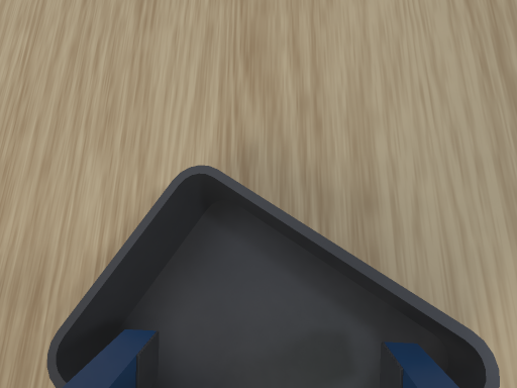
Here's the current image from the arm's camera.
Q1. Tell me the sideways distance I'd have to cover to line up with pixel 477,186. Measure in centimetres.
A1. 10.8 cm right to line up with pixel 477,186.

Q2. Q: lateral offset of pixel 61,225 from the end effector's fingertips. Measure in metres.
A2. Just about 0.131 m left.

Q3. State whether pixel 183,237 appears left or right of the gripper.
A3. Left for pixel 183,237.

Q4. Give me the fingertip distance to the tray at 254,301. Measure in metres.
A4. It measures 0.048 m.

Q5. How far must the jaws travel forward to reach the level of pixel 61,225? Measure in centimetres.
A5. I'd say 8.0 cm.

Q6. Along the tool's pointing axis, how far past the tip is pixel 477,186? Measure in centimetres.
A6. Something like 5.2 cm.

